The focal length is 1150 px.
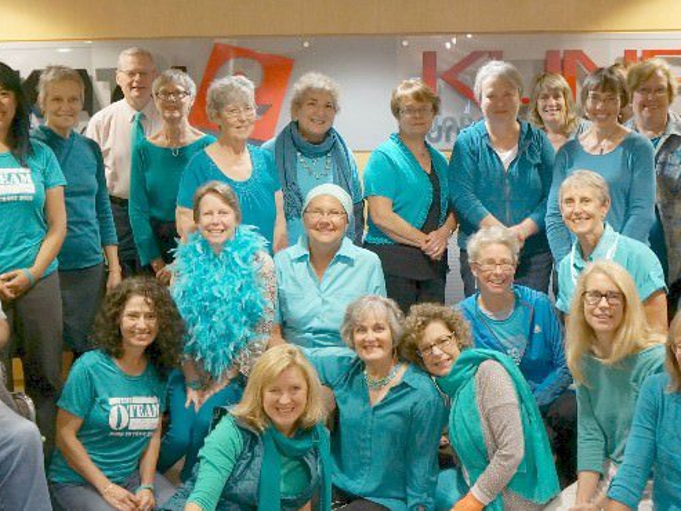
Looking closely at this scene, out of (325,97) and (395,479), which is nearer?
(395,479)

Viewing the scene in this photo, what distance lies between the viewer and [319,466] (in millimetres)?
3494

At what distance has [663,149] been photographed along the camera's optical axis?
4.57 m

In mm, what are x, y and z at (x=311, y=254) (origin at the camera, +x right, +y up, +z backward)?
(-103, 2, -4122)

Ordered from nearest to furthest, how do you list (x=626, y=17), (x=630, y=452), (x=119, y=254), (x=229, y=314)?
1. (x=630, y=452)
2. (x=229, y=314)
3. (x=119, y=254)
4. (x=626, y=17)

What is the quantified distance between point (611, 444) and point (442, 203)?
1314mm

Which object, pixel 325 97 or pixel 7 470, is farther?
pixel 325 97

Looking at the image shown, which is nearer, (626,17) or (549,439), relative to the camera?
(549,439)

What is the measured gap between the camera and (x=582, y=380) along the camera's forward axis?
355cm

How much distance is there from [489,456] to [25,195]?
5.84 ft

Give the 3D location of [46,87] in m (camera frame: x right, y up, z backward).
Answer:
(-1.12, 0.64, -4.42)

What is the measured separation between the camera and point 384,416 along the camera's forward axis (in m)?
3.62

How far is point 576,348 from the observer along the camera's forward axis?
3.54 meters

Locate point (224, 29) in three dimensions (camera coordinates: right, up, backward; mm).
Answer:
(-554, 1078, -5514)

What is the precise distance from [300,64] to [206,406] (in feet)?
7.16

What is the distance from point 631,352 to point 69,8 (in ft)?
10.8

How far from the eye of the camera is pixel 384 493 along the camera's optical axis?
3.64 m

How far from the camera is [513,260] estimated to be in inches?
156

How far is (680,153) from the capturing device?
4541 millimetres

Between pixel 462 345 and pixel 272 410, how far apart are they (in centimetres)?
69

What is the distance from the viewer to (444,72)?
5.55 metres

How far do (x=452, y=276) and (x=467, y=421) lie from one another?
4.36ft

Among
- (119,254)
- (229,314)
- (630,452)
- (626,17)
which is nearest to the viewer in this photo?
(630,452)
